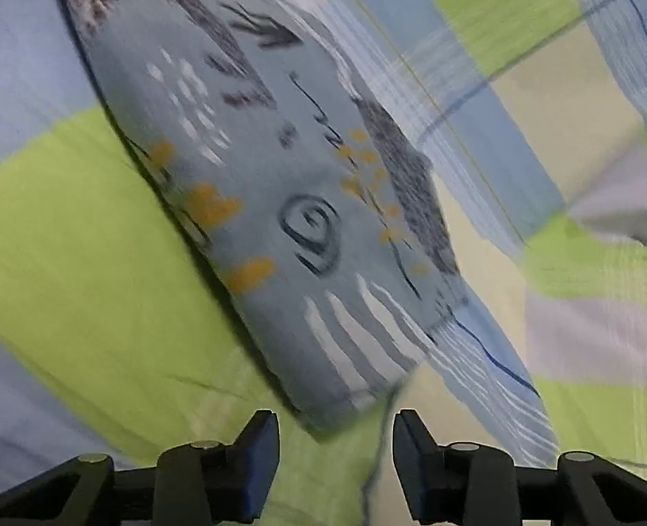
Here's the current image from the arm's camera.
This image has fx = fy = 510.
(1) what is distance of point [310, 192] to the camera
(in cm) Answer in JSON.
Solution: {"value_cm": 19.6}
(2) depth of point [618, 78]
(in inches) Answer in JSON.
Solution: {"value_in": 19.8}
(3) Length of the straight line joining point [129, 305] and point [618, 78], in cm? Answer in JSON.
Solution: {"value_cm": 57.7}
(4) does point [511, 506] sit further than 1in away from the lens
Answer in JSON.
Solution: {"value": true}
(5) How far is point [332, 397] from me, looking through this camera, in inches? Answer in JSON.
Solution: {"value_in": 6.8}
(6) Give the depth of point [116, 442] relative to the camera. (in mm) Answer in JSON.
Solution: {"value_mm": 122}
